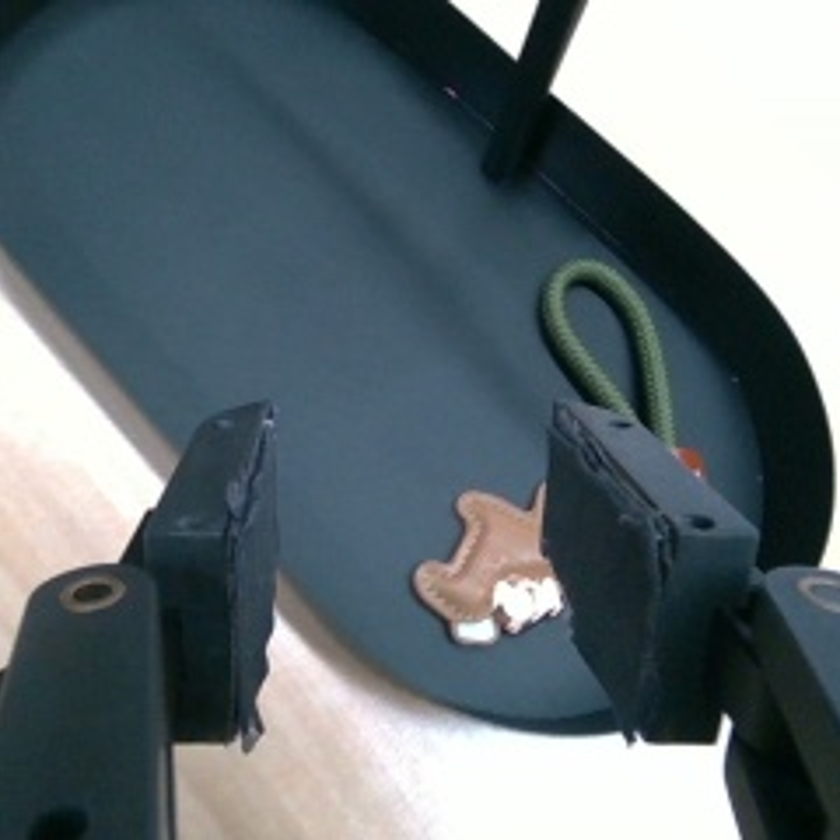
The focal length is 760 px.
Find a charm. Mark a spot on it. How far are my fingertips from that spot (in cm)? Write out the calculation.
Where the fingertips would meet: at (408, 478), depth ≈ 11.2 cm
Charm: at (491, 589), depth ≈ 20.8 cm
Ahead = object depth - fingertip depth = 20.8 - 11.2 = 9.6 cm
Right of the fingertips ≈ 3.1 cm
Down from the fingertips ≈ 3.8 cm
Total distance = √(ahead² + right² + down²) = √(9.6² + 3.1² + 3.8²) = 10.8 cm
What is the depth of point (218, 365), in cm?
22.6
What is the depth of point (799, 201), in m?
0.262
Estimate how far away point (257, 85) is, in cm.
25.9
